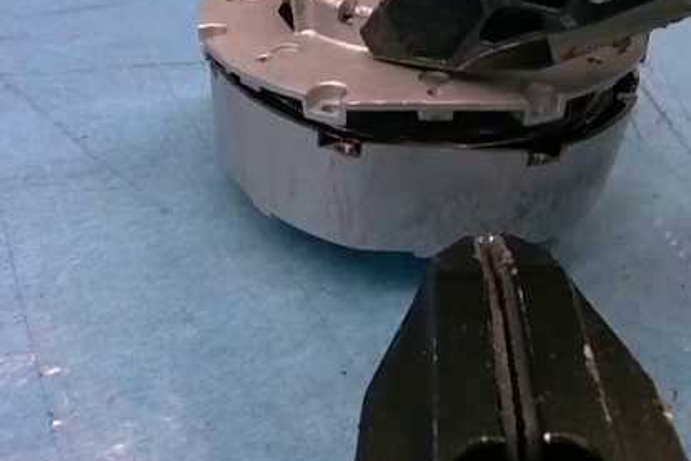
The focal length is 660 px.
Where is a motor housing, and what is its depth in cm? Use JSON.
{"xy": [412, 173], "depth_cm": 10.8}
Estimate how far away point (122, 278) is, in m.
0.125
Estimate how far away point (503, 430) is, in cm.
6.1
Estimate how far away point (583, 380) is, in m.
0.066
